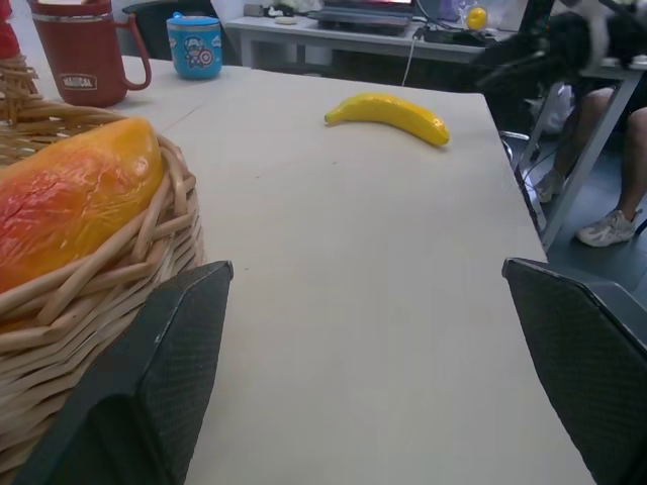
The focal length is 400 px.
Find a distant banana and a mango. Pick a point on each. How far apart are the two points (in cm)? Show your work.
Distant banana: at (390, 109), depth ≈ 49.4 cm
Mango: at (70, 197), depth ≈ 12.1 cm
Offset across the image ≈ 22.3 cm
Depth offset = 49.4 − 12.1 = 37.3 cm
Straight-line distance = √(offset across the image² + depth offset²) = √(22.3² + 37.3²) = 43.5 cm
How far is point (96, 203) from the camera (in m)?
0.13
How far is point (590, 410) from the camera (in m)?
0.07
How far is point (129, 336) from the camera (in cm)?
6.5
